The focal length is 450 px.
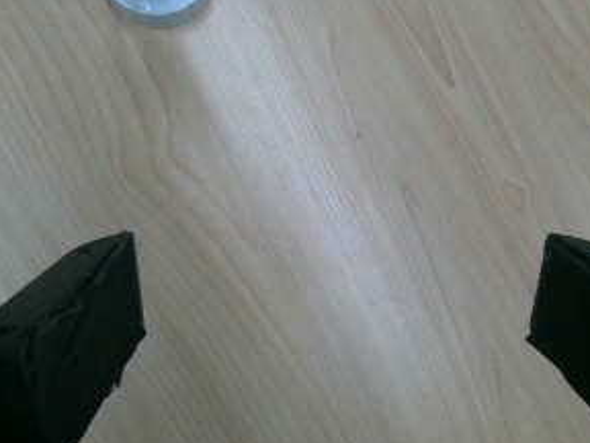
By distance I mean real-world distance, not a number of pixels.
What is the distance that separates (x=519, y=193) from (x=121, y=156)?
22.5 centimetres

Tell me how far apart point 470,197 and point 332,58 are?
11.1 cm

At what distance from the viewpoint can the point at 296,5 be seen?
0.799 feet

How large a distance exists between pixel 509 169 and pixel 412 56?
0.284 ft

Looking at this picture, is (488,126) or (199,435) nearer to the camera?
(199,435)

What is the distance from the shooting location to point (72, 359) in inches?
2.66

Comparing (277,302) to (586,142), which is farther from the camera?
(586,142)

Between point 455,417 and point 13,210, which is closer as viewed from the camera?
point 13,210

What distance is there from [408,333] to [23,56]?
0.25m

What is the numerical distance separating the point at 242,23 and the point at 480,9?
13.8cm

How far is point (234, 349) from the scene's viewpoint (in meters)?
0.24

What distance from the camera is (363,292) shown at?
0.813ft

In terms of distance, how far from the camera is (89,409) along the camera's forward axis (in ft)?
0.24

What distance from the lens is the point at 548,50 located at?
0.863 ft

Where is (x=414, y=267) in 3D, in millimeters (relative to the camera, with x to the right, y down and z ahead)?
(68, 26, 252)

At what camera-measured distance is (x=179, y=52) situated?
236 mm

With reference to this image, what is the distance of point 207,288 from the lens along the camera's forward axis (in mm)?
237

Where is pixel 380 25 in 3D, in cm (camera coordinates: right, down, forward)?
(4.8, -11.0, 25.0)

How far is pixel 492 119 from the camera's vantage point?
259 millimetres

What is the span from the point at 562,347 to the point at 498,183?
195mm

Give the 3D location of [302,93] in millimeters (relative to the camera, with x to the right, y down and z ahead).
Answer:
(4, -70, 244)
